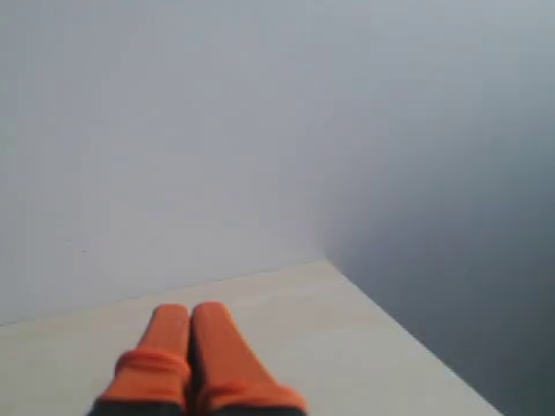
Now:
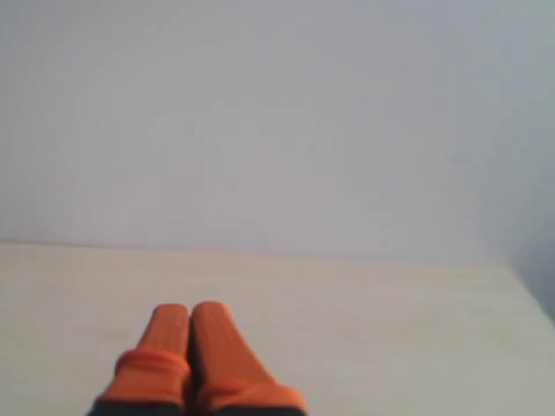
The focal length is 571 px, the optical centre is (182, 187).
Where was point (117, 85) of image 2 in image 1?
out of view
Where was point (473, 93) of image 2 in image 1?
[244, 109]
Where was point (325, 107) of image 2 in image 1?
[129, 143]
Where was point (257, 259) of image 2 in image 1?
[109, 301]
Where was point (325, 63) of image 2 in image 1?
[117, 105]
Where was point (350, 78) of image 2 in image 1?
[141, 114]
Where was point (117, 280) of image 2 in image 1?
out of view
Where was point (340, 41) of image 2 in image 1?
[124, 84]
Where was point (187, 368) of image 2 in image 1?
on the gripper
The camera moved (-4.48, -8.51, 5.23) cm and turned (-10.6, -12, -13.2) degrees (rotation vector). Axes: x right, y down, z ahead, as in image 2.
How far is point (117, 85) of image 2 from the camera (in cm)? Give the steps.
Same point in image 1: out of view, so can't triangulate
Estimated depth: about 57.1 cm
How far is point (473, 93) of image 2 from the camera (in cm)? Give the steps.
Same point in image 1: (244, 109)
Lens distortion: small
With the camera's turn undone = (244, 109) rotated by (10.6, 12, 13.2) degrees = (405, 24)
Disparity in y = 24 - 93 = -69 px
Pixels from centre = 24 - 187 = -163 px
Depth = (focal length * move down - pixels from centre * move ahead) / disparity = (571 * (-8.51) - (-163) * 5.23) / (-69) = (-4859.21 - (-852.49)) / (-69) = -4006.72 / (-69) = 58.1 cm
